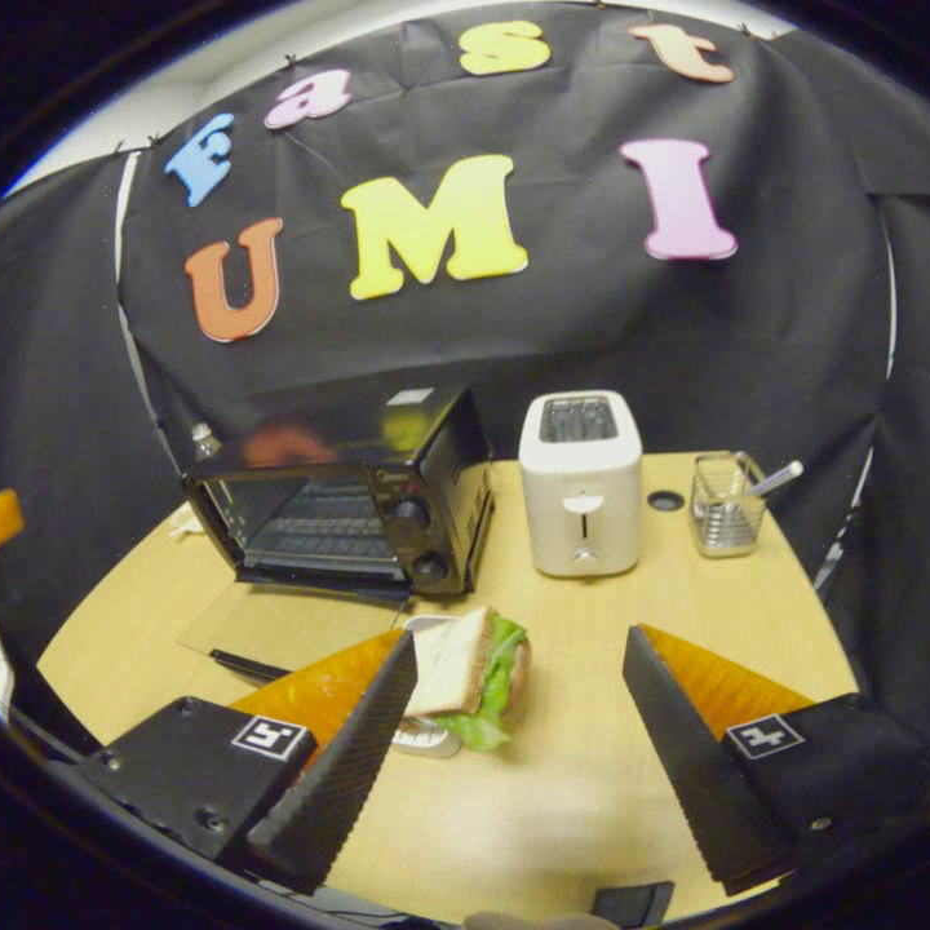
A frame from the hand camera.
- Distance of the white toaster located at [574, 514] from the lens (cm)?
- Its depth is about 41.5 cm.
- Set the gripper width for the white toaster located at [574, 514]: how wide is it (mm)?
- My estimate is 116 mm.
